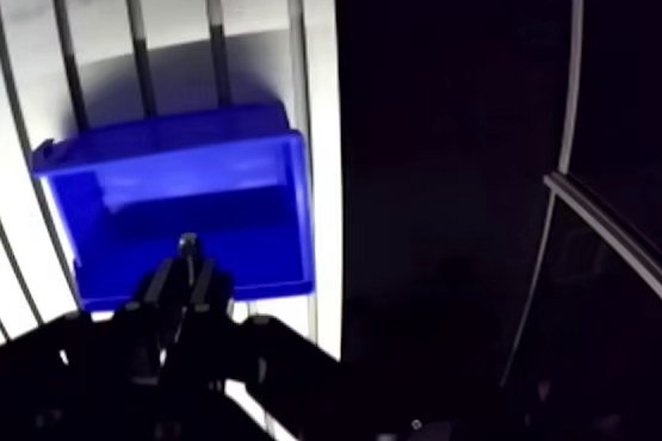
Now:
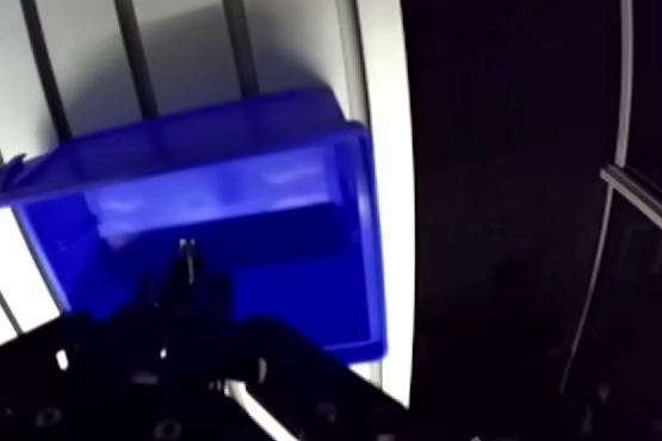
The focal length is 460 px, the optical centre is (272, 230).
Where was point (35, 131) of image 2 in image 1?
[59, 122]
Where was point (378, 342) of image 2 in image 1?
[309, 282]
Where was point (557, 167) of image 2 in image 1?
[501, 172]
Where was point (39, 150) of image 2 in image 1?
[62, 137]
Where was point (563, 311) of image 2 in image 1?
[504, 308]
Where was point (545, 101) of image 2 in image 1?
[492, 110]
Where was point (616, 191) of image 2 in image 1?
[558, 196]
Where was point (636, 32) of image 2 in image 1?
[584, 50]
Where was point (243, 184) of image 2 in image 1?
[214, 168]
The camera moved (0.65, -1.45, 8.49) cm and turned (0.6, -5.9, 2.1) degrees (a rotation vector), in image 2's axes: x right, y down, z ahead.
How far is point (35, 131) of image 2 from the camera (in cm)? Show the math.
Same point in image 1: (59, 122)
Lens distortion: too large to triangulate
Estimated depth ≈ 21.7 cm
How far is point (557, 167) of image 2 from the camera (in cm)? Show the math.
Same point in image 1: (501, 172)
Lens distortion: too large to triangulate
Estimated depth ≈ 118.2 cm
